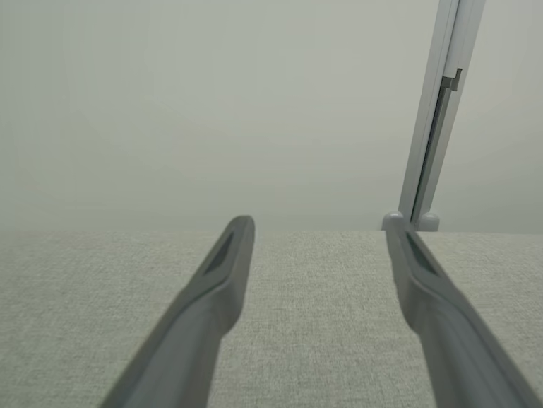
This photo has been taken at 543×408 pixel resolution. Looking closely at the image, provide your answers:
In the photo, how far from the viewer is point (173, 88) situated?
0.564 metres

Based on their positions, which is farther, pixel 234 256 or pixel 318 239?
pixel 318 239

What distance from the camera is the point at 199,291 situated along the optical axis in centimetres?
7.7

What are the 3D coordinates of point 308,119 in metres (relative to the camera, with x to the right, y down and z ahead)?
(0.062, -0.140, 0.567)

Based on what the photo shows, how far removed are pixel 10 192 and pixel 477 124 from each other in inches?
32.48

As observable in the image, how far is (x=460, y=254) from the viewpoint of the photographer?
0.296m

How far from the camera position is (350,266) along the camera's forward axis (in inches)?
11.06

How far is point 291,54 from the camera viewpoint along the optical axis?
525 millimetres

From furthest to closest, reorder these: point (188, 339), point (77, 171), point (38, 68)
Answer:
point (77, 171) → point (38, 68) → point (188, 339)

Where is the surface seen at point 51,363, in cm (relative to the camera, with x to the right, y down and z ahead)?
(-12.0, 8.8, 20.8)

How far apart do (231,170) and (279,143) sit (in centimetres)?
9.8

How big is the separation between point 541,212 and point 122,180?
0.798 meters

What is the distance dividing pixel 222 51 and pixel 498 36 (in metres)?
0.428

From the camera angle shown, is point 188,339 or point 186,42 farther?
point 186,42

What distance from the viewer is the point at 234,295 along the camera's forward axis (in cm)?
8.2

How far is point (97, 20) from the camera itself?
0.529m

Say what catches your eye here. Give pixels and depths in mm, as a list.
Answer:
- pale upright post (444, 94): 541 mm

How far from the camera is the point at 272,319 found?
0.228 meters
